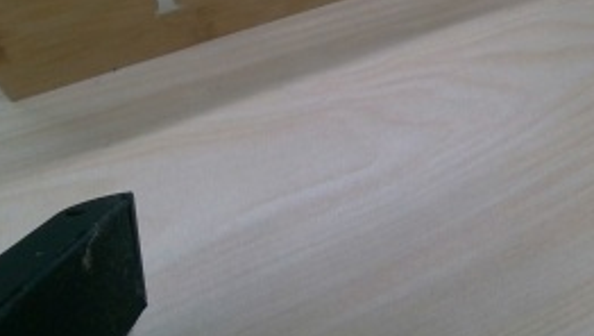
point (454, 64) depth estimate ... 7.6 in.
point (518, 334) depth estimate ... 5.4 in.
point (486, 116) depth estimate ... 7.1 in.
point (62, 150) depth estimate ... 6.9 in.
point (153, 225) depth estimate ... 6.2 in.
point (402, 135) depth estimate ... 6.9 in.
